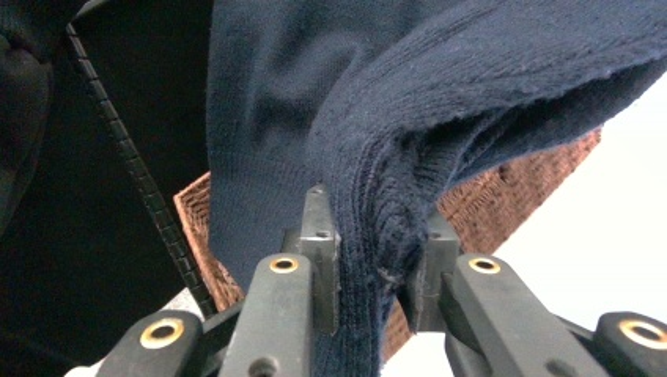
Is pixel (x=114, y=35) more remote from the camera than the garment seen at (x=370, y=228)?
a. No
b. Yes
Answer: b.
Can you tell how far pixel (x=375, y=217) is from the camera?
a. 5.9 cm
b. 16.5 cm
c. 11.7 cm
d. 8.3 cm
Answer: d.
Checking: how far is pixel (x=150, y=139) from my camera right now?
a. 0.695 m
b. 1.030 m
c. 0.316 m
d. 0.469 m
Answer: b.
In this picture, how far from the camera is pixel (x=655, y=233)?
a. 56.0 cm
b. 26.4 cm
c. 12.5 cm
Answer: b.
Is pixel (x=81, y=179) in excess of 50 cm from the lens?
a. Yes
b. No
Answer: a.
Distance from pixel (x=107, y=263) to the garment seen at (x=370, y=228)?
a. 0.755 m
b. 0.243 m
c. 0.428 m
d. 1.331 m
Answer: d.
